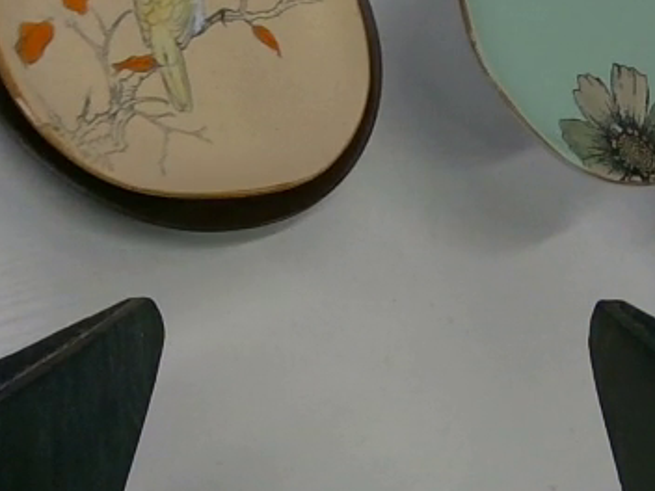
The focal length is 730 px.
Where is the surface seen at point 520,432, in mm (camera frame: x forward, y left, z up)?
(455, -123, -119)

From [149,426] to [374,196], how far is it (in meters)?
0.183

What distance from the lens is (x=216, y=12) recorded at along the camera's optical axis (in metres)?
0.395

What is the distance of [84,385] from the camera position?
0.394ft

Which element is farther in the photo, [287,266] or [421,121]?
[421,121]

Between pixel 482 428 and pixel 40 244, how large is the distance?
0.888 ft

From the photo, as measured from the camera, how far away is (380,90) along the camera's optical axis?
42.0cm

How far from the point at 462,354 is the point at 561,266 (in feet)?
0.369

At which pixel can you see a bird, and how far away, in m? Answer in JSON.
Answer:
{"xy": [170, 25], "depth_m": 0.381}

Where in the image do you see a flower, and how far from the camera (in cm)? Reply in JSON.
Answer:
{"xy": [633, 131], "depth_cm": 35.8}

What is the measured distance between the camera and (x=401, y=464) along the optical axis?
410 millimetres

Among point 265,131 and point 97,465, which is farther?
point 265,131

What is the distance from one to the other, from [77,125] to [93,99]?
0.063ft

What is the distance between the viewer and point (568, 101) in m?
0.337

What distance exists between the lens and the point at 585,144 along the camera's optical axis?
34.0 centimetres

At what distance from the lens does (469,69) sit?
1.651 ft

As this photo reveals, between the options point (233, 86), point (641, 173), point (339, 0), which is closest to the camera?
point (641, 173)

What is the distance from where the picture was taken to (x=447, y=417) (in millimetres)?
431

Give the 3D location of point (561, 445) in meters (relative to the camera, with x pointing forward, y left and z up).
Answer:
(0.469, -0.154, -0.132)
